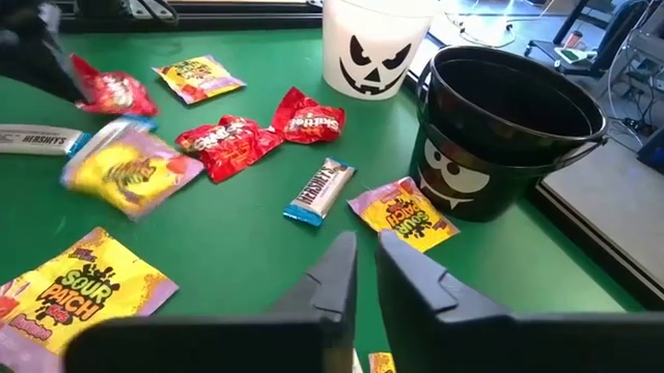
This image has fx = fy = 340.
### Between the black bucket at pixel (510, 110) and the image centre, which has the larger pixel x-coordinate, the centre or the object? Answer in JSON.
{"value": "the object"}

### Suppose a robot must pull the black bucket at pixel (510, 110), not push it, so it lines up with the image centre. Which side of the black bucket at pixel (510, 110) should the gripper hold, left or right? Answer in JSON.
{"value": "left"}

